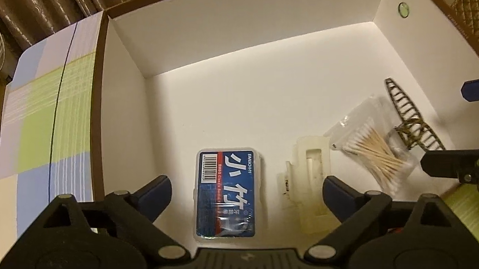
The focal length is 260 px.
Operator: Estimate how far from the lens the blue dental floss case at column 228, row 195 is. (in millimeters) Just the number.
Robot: 204
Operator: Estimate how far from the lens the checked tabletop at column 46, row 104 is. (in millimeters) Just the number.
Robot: 283
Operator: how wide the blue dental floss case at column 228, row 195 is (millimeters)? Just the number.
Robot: 48
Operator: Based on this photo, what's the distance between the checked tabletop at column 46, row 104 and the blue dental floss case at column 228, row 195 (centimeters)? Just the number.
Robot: 29.7
